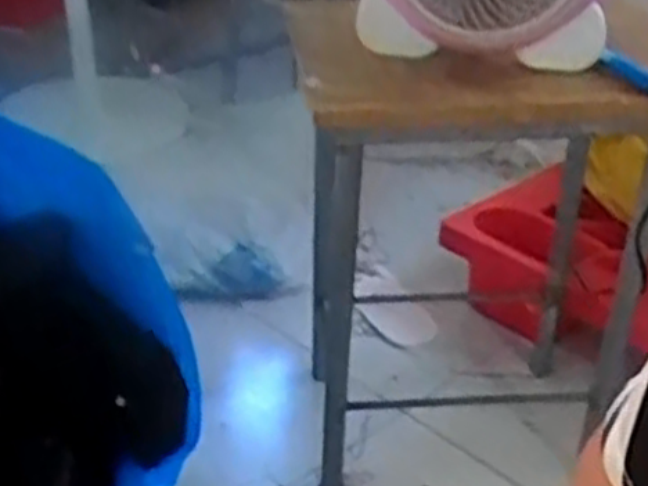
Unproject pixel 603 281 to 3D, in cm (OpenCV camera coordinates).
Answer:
(38.7, 5.4, 142.4)

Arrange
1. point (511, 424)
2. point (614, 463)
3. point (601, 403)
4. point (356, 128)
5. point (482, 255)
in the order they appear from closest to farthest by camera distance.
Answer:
point (614, 463)
point (356, 128)
point (601, 403)
point (511, 424)
point (482, 255)

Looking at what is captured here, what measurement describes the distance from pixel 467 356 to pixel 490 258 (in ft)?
0.48

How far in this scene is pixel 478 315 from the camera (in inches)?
58.45

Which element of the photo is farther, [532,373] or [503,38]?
[532,373]

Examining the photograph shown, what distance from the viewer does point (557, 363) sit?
1.43 m

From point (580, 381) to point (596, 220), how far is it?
0.23m

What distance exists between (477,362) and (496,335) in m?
0.05

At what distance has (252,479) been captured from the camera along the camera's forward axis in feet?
4.06

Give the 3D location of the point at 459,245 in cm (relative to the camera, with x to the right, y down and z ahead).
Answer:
(19.7, 0.4, 149.7)

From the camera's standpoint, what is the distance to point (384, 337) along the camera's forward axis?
1449mm

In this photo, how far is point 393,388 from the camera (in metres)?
1.44

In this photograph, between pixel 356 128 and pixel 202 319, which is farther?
pixel 202 319

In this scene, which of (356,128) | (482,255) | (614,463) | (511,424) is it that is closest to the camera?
(614,463)

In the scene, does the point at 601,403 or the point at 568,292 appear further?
the point at 568,292

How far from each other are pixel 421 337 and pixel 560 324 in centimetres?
19.4

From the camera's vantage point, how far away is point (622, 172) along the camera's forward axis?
1485mm

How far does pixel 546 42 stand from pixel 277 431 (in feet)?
2.00

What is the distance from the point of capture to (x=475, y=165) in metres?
2.04

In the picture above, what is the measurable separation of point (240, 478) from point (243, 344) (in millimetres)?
347

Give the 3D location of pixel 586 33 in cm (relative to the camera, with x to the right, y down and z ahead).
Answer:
(25.3, -20.1, 99.9)

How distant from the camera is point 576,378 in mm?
1444

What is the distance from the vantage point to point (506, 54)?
1.02m
